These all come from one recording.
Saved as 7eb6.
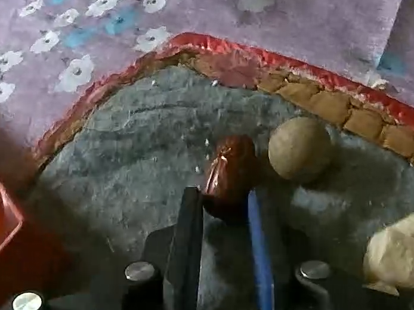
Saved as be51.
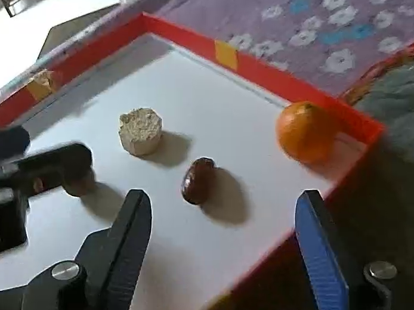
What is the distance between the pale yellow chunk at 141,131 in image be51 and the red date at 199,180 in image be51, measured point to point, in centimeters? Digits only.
5.8

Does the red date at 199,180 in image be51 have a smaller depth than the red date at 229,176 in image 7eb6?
No.

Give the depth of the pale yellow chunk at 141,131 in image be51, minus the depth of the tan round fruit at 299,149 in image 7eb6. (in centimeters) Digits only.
11.5

